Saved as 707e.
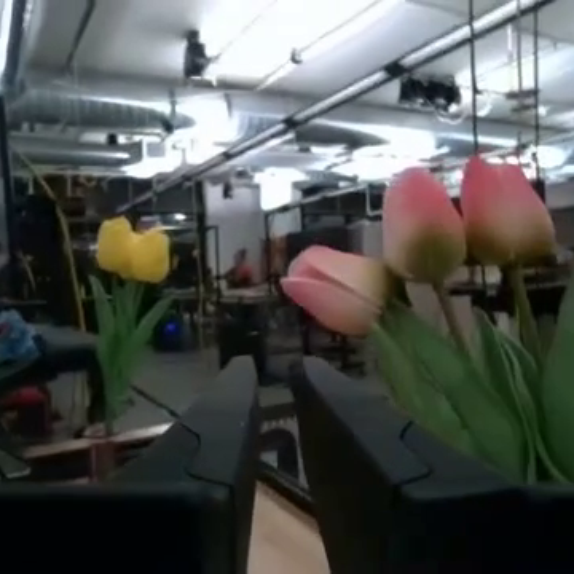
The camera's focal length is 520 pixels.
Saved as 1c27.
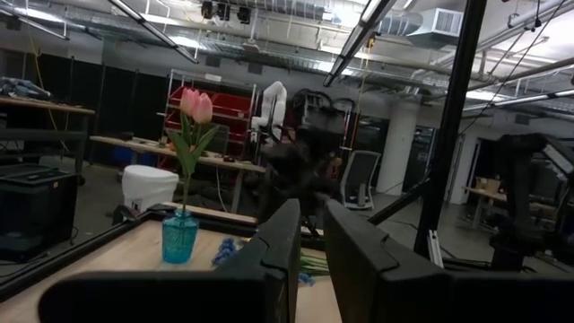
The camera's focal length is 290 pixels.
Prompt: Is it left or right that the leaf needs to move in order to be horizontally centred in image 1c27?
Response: Right

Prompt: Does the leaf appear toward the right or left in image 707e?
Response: Right

